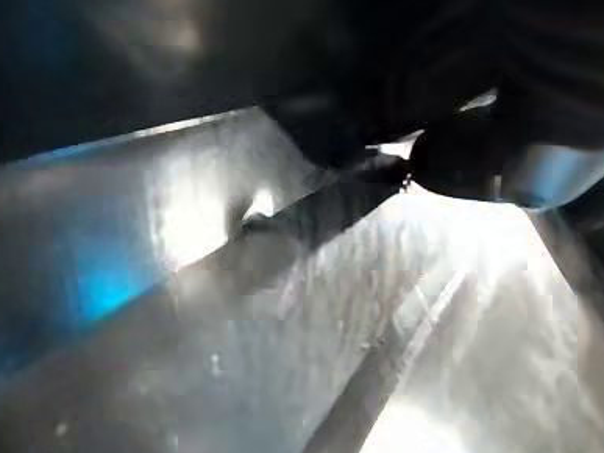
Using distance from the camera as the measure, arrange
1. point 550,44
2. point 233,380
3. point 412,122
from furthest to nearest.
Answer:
point 412,122 > point 233,380 > point 550,44

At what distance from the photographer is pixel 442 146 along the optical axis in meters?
0.101

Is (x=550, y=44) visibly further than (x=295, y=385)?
No

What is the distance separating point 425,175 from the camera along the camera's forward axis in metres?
0.108

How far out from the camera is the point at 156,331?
0.256 feet

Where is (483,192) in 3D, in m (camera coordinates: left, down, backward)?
(-0.035, -0.007, -0.096)

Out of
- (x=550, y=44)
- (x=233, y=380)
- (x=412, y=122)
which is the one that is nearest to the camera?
(x=550, y=44)

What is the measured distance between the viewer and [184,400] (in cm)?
7.6

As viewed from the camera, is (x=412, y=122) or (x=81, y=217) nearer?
(x=81, y=217)

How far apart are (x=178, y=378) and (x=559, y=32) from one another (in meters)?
0.073

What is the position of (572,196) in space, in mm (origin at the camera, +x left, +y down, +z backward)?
(-47, -5, -89)

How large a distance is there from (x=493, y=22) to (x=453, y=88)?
2.4cm

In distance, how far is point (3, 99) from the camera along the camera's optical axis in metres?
0.066

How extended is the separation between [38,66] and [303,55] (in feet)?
0.156

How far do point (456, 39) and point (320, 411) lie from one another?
7.1cm

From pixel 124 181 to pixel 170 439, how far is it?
45 mm

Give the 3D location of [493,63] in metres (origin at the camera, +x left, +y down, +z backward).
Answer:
(-0.032, -0.028, -0.083)

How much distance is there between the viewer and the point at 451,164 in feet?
0.328

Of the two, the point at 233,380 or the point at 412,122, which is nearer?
the point at 233,380

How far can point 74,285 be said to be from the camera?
0.074 metres

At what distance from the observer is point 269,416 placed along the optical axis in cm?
8.4

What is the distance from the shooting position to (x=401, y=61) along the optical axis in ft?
0.305
